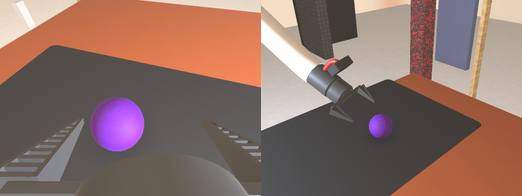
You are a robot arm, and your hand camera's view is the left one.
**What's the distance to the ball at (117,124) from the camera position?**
Looking through the camera, the ball at (117,124) is about 15 centimetres away.

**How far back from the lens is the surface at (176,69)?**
The surface at (176,69) lies at roughly 30 centimetres from the camera.

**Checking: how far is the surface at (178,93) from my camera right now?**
From where the picture was taken, the surface at (178,93) is about 26 centimetres away.

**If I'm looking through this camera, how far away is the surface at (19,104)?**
From the viewpoint of this photo, the surface at (19,104) is 25 centimetres away.

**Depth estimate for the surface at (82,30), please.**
The depth of the surface at (82,30) is 41 centimetres.

